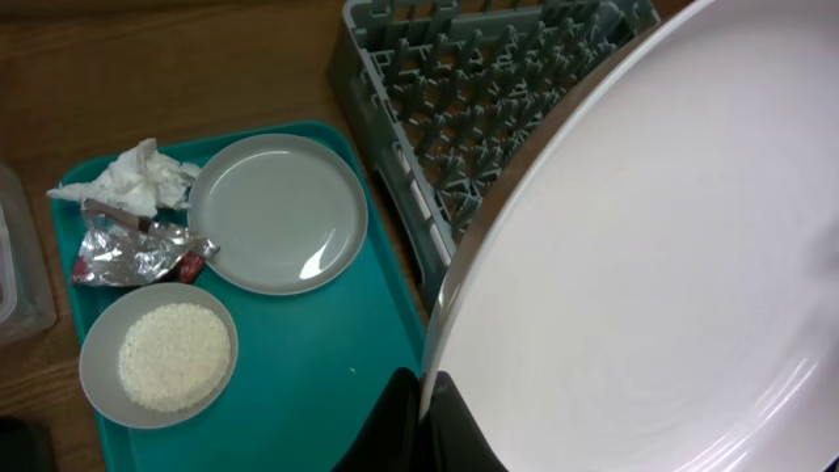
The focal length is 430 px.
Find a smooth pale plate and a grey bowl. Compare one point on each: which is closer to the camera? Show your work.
Smooth pale plate: pixel (278, 203), depth ≈ 47.9 cm
Grey bowl: pixel (102, 388), depth ≈ 35.3 cm
Comparison: 35.3 < 47.9
Answer: grey bowl
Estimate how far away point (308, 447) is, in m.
0.41
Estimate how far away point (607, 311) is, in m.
0.12
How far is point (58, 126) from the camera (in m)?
0.44
